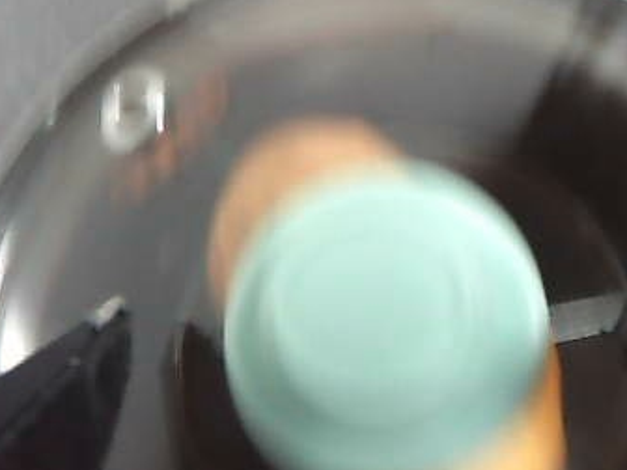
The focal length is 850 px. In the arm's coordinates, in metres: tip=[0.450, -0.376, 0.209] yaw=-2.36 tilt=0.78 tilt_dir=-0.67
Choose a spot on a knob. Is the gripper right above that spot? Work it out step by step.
Knob: at (387, 323)
Where the gripper would land: (384, 329)
Error right in the image ~ 0.001 m
Error up in the image ~ -0.001 m
Image right, in the arm's axes = (cos(yaw), sin(yaw)) = (cos(-2.36), sin(-2.36)) = (-0.710, -0.704)
Image up, in the arm's axes = (-sin(yaw), cos(yaw)) = (0.704, -0.710)
Move = error right * image right + error up * image up = 0.001 * (-0.710, -0.704) + (-0.001) * (0.704, -0.710) = (-0.001, 0.000) m
New position = tip + move = (0.450, -0.376) + (-0.001, 0.000) = (0.449, -0.376) m
Distance to move = sqrt((-0.001)**2 + 0.000**2) = 0.001 m
Lined up (within 0.02 m)? 0.001 < 0.02, so yes
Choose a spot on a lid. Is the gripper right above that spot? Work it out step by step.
Lid: at (381, 53)
Where the gripper would land: (384, 329)
Error right in the image ~ -0.004 m
Error up in the image ~ 0.064 m
Image right, in the arm's axes = (cos(yaw), sin(yaw)) = (cos(-2.36), sin(-2.36)) = (-0.710, -0.704)
Image up, in the arm's axes = (-sin(yaw), cos(yaw)) = (0.704, -0.710)
Move = error right * image right + error up * image up = -0.004 * (-0.710, -0.704) + 0.064 * (0.704, -0.710) = (0.048, -0.043) m
New position = tip + move = (0.450, -0.376) + (0.048, -0.043) = (0.498, -0.419) m
Distance to move = sqrt(0.048**2 + (-0.043)**2) = 0.064 m
Lined up (within 0.02 m)? 0.064 >= 0.02, so no
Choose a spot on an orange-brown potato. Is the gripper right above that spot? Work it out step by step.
Orange-brown potato: at (299, 166)
Where the gripper would land: (384, 329)
Error right in the image ~ -0.021 m
Error up in the image ~ 0.039 m
Image right, in the arm's axes = (cos(yaw), sin(yaw)) = (cos(-2.36), sin(-2.36)) = (-0.710, -0.704)
Image up, in the arm's axes = (-sin(yaw), cos(yaw)) = (0.704, -0.710)
Move = error right * image right + error up * image up = -0.021 * (-0.710, -0.704) + 0.039 * (0.704, -0.710) = (0.042, -0.013) m
New position = tip + move = (0.450, -0.376) + (0.042, -0.013) = (0.492, -0.389) m
Distance to move = sqrt(0.042**2 + (-0.013)**2) = 0.044 m
Lined up (within 0.02 m)? 0.044 >= 0.02, so no
